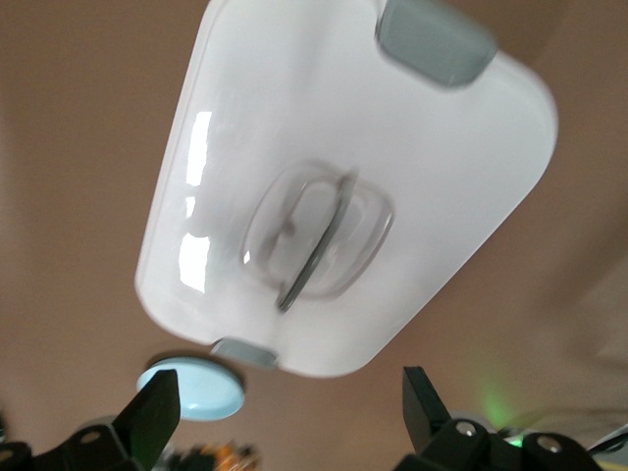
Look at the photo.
Let me know the depth of the spot at pixel <294, 130>. Give it in centimeters. Round it. Just the number.
24

Let me know the depth of the spot at pixel <78, 189>. Give it in centimeters. Round it. Just the number.
45

Let me know the depth of the spot at pixel <54, 274>. Give it in centimeters. Round it. Just the number.
54

Let me know the depth of the spot at pixel <209, 191>. Give it in centimeters. Round it. Just the number.
27

Let me know the depth of the spot at pixel <396, 416>. Give it in centimeters. Round it. Just the number.
73

Let me know the depth of the spot at pixel <116, 167>. Give it in centimeters. Round it. Just the number.
43

What distance is the spot at pixel <432, 122> from the camera at? Give it in centimeters. Round it. Just the number.
23

